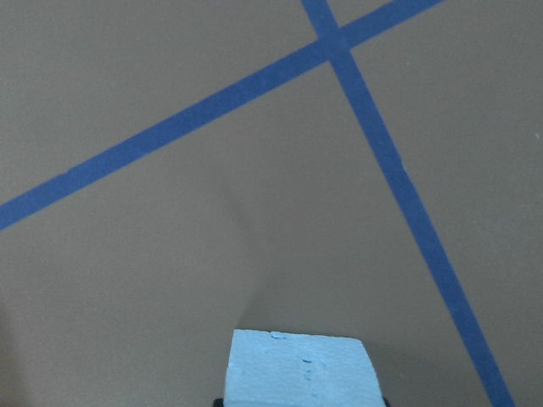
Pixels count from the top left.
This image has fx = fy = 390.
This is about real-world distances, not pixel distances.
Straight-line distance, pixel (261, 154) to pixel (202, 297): 7 cm.
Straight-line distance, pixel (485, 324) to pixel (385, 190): 8 cm.
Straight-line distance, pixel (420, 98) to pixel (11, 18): 18 cm.
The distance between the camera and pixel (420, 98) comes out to 18 cm.
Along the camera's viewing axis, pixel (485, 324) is 19 cm out.
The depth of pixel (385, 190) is 18 cm.
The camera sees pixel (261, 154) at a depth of 18 cm.
